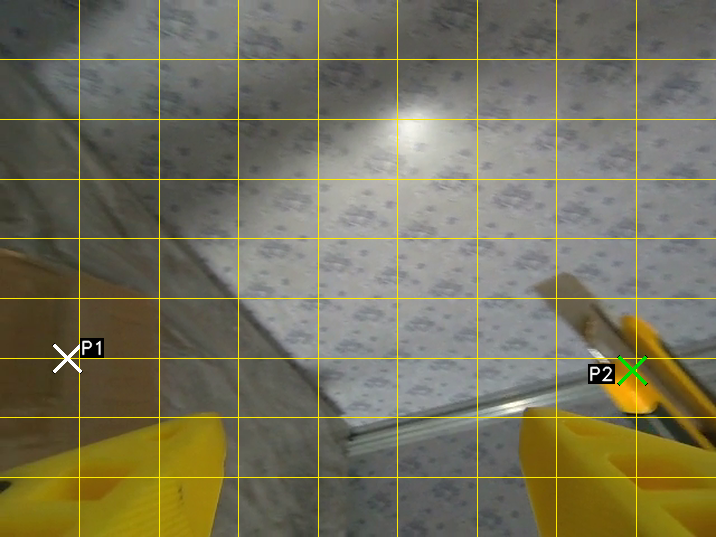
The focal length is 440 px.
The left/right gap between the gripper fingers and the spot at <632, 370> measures 90 mm right.
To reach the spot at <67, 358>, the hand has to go left.
